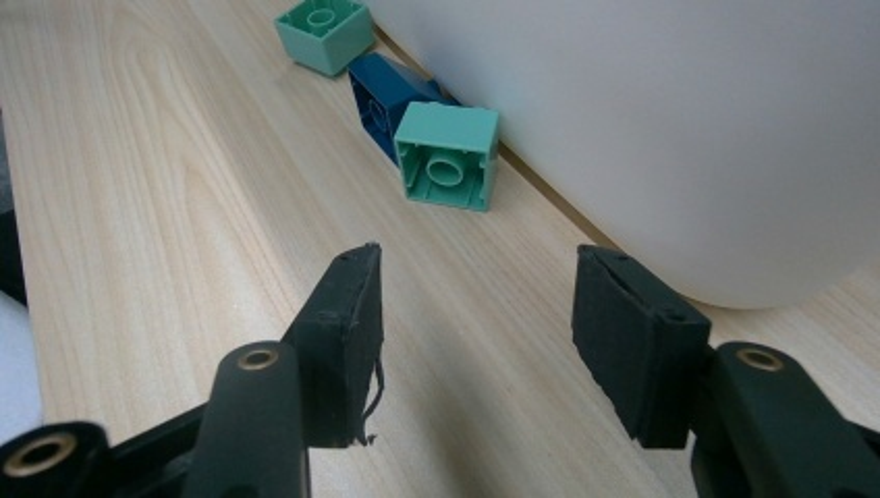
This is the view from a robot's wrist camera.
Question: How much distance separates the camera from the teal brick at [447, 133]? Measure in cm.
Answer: Maybe 14.6 centimeters.

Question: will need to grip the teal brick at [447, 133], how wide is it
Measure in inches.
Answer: It's about 1.3 inches across.

